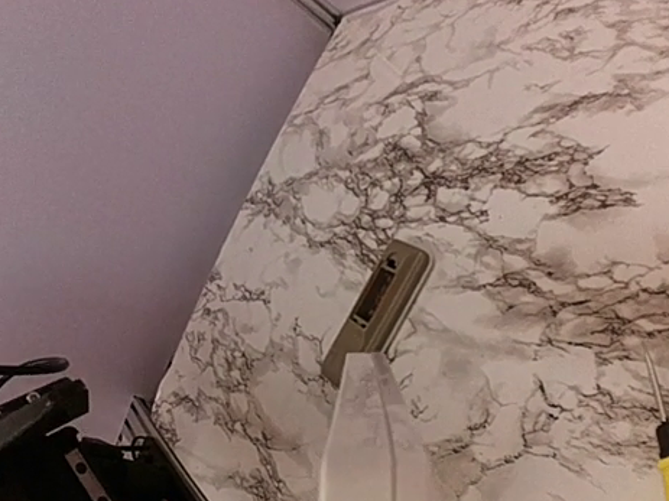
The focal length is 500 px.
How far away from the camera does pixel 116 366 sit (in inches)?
27.82

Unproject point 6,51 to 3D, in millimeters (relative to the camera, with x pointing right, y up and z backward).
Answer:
(-457, 283, -556)

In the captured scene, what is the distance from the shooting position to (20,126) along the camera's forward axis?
1.929ft

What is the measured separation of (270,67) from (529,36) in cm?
48.8

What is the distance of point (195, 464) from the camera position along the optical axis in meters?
0.53

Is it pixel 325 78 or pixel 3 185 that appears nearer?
pixel 3 185

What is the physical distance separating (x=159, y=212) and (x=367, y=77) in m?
0.36

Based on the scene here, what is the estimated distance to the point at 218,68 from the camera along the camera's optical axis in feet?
2.47

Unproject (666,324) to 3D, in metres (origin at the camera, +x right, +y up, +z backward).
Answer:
(0.191, -0.040, -0.241)

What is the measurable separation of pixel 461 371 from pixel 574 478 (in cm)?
11.4

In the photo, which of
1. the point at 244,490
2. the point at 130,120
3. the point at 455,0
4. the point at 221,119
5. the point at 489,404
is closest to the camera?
the point at 489,404

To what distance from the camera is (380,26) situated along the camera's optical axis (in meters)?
0.66

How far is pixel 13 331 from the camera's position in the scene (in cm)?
61.0

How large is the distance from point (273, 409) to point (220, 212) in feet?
1.31

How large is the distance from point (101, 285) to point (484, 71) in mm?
586

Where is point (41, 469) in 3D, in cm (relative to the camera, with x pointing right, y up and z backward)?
(-13.5, -9.7, -18.5)

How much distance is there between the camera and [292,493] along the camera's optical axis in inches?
15.76

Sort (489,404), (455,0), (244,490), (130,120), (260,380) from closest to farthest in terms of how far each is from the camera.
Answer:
(489,404), (244,490), (260,380), (455,0), (130,120)

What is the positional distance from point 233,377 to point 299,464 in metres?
0.16

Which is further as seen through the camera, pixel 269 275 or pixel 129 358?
pixel 129 358

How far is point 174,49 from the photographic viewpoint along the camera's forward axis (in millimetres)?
704

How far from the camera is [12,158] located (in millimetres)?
585

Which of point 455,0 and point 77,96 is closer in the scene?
point 455,0
